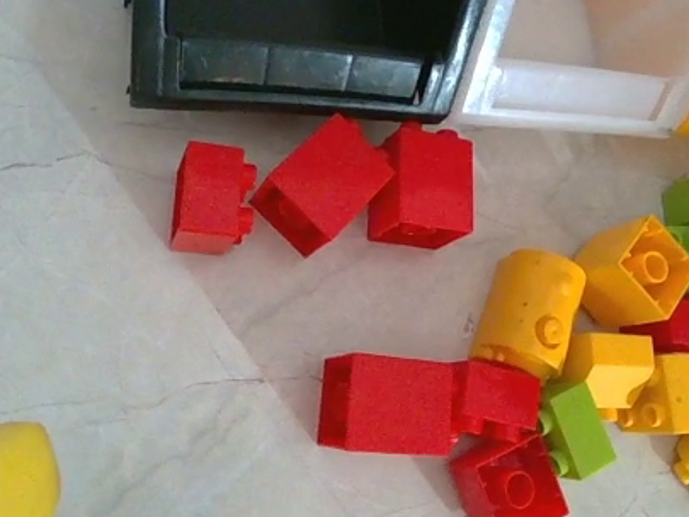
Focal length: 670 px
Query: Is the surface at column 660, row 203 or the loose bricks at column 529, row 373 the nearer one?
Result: The loose bricks at column 529, row 373 is the nearer one.
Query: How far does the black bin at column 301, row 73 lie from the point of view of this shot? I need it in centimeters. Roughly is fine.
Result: Depth: 24 cm.
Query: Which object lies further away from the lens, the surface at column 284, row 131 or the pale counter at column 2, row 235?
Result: Looks like the surface at column 284, row 131.
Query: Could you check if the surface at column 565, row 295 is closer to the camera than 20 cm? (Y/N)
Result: N
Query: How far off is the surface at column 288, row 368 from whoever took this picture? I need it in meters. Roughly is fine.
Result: Its depth is about 0.25 m.
